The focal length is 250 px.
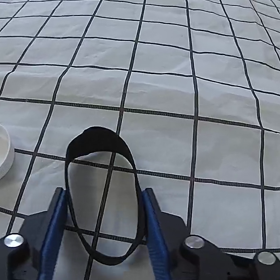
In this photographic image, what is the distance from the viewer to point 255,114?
0.514ft

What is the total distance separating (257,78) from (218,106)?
6.0cm

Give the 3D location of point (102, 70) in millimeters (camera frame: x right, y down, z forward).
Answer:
(-26, -50, 172)

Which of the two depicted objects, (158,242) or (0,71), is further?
(0,71)

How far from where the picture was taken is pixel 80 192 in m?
0.128

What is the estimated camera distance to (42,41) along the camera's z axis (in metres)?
0.193

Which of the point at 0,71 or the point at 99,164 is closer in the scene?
the point at 99,164

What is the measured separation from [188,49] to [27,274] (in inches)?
7.58

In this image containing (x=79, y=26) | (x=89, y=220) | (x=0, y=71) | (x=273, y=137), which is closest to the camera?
(x=89, y=220)

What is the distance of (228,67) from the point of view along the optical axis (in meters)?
0.186

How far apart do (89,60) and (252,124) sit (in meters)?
0.126

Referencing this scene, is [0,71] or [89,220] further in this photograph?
[0,71]

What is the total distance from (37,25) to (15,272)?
221mm

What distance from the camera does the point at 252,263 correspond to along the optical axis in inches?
2.76

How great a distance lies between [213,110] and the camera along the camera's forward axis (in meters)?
0.155

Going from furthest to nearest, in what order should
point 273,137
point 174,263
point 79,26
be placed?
point 79,26, point 273,137, point 174,263

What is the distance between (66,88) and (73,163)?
0.055 metres

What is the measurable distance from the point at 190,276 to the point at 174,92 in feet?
0.385

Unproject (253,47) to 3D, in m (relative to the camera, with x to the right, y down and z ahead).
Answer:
(0.112, -0.087, 0.209)

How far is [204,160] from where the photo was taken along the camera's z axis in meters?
0.141

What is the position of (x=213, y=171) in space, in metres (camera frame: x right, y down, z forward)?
(0.043, 0.018, 0.139)

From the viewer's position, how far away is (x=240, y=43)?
0.209 meters

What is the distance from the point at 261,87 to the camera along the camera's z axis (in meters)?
0.177
